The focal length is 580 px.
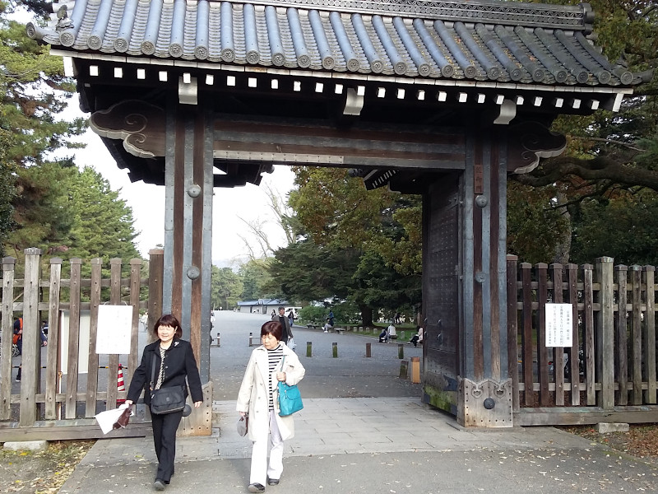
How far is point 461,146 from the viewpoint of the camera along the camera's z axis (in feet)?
28.2

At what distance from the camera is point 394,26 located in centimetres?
889

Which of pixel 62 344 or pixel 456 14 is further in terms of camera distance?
pixel 456 14

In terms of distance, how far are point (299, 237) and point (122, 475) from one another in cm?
4100

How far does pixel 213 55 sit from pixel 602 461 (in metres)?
6.63

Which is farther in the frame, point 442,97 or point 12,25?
point 12,25

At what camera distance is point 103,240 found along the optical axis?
53156 millimetres

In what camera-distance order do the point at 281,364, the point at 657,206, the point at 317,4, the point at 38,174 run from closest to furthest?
the point at 281,364, the point at 317,4, the point at 657,206, the point at 38,174

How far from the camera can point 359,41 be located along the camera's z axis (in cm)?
823

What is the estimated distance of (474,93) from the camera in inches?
299

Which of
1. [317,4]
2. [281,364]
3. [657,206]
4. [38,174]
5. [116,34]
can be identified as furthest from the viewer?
[38,174]

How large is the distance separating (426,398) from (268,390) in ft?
17.1

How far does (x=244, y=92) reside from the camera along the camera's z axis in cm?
754

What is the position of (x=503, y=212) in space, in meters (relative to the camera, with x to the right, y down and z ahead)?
(2.59, -0.52, 8.60)

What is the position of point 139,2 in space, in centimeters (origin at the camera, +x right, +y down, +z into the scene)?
(-270, -347, 827)

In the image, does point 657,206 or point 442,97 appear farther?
point 657,206

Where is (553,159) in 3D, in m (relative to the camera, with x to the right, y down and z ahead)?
(4.90, -1.91, 12.66)

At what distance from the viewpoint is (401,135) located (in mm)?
8469

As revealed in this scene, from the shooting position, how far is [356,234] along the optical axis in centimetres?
2167

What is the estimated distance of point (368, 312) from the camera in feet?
138

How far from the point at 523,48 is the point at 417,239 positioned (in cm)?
1334

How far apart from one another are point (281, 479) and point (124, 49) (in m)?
5.01

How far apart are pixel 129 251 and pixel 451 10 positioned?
54935 mm
